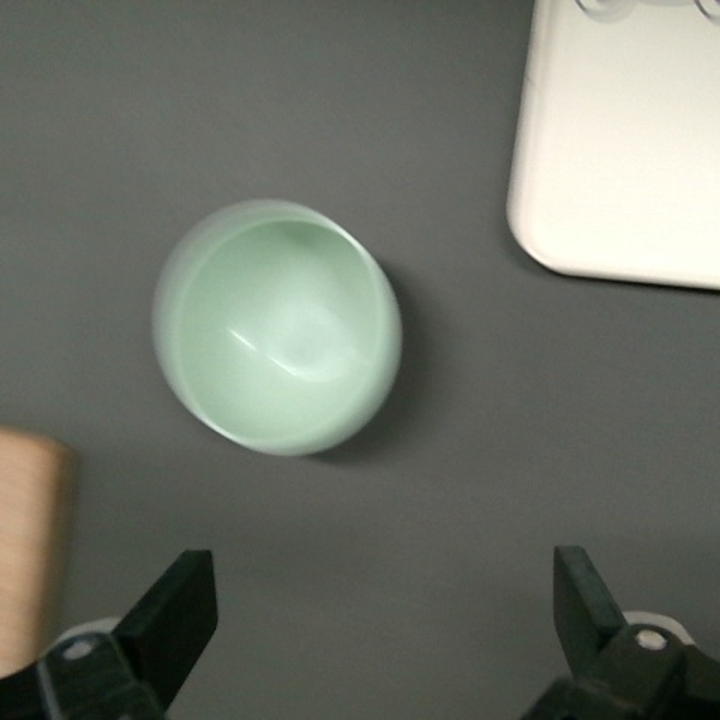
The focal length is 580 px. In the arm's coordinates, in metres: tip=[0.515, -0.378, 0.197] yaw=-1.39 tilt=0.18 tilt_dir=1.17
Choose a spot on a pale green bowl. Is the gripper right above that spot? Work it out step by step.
Pale green bowl: pixel (276, 326)
Going straight down, the gripper lands at: (457, 469)
Error right in the image ≈ -0.115 m
Error up in the image ≈ 0.093 m
Image right, in the arm's axes = (cos(yaw), sin(yaw)) = (cos(-1.39), sin(-1.39)) = (0.180, -0.984)
Image up, in the arm's axes = (-sin(yaw), cos(yaw)) = (0.984, 0.180)
Move = error right · image right + error up · image up = -0.115 · (0.180, -0.984) + 0.093 · (0.984, 0.180) = (0.071, 0.130) m
Target = tip + move = (0.515, -0.378) + (0.071, 0.130) = (0.586, -0.248) m
Distance to move = √(0.071² + 0.130²) = 0.148 m
Lined up (within 0.02 m)? 0.148 ≥ 0.02, so no
